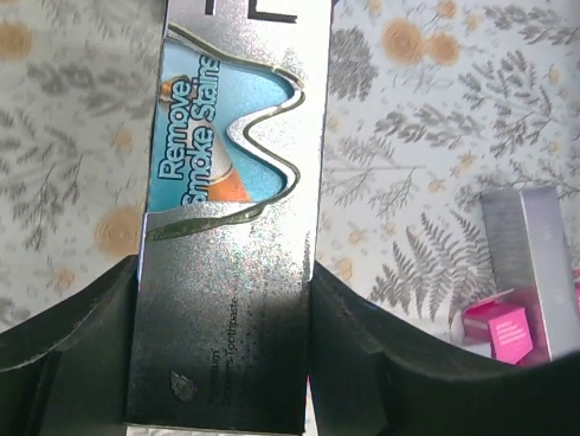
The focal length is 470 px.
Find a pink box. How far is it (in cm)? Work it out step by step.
Position in the image: (493, 321)
Edges: (477, 339), (527, 321)
Size in the image = √((527 - 477)² + (339 - 321)²) = 53 px
Physical size ≈ 4.2 cm
Distance = focal length · physical size / size in the image = 470 · 4.2 / 53 = 37.2 cm
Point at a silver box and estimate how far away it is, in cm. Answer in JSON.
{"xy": [530, 254], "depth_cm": 36.7}
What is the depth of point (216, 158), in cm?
12.9
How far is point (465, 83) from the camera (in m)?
0.413
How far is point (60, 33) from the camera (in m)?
0.339
